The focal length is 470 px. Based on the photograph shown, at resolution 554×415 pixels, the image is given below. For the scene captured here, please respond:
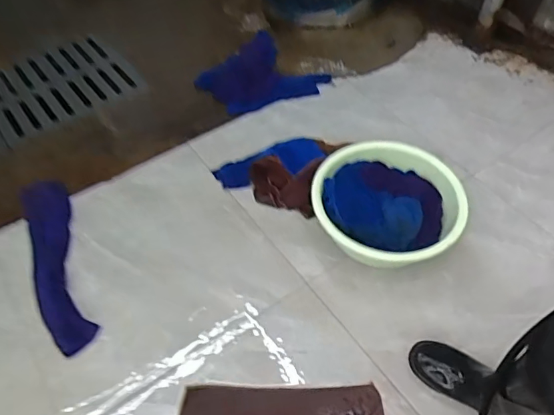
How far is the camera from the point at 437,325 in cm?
105.4

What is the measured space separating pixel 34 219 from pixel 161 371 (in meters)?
0.530

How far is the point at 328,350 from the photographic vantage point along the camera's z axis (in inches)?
40.76

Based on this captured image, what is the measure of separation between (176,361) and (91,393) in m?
0.189

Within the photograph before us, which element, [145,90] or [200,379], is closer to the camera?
[200,379]

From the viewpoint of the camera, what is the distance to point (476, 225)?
1.225 m

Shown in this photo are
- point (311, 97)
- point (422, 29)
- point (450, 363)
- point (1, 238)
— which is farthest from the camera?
point (422, 29)

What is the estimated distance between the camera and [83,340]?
1.047 m

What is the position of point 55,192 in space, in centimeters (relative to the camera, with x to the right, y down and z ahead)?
(-59.9, -4.1, 128.1)

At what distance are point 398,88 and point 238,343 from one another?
3.304 feet

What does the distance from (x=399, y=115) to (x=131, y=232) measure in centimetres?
89.3

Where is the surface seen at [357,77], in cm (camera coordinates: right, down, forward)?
(26.8, -43.5, 158.5)

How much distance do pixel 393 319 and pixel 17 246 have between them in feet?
3.099

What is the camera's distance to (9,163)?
142.8 cm

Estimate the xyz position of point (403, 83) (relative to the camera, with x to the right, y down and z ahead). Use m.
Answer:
(0.424, -0.414, 1.582)

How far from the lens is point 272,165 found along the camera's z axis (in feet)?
4.197

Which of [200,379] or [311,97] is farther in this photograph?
[311,97]

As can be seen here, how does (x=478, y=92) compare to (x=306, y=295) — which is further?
(x=478, y=92)

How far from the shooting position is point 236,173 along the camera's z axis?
1338 millimetres

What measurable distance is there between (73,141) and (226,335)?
85.0 centimetres

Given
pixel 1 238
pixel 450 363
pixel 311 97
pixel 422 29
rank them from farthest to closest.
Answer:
pixel 422 29 > pixel 311 97 > pixel 1 238 > pixel 450 363

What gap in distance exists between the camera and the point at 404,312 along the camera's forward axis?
3.546 ft

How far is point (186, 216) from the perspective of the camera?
126.7 cm
